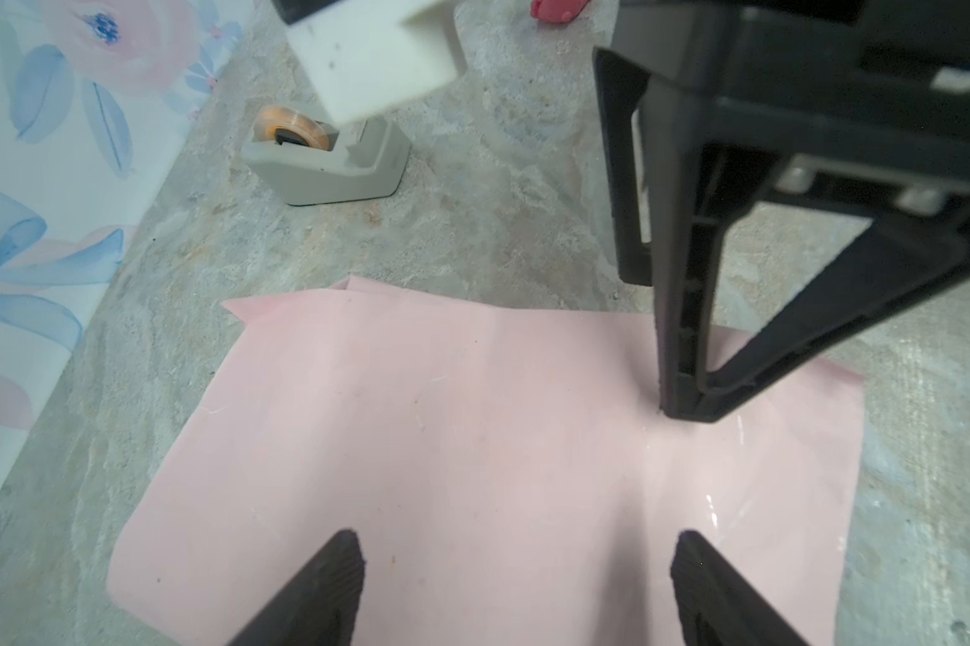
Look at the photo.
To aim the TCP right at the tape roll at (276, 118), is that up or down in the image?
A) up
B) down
A) up
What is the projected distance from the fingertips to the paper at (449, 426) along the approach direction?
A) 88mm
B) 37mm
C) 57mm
C) 57mm
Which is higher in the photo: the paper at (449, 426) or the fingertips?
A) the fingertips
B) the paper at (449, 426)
B) the paper at (449, 426)
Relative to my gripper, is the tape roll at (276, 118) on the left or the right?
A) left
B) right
A) left
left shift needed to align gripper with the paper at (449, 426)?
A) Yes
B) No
A) Yes
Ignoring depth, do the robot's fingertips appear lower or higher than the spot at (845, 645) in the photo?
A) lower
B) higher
B) higher
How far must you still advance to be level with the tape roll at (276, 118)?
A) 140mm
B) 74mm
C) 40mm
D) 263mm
D) 263mm
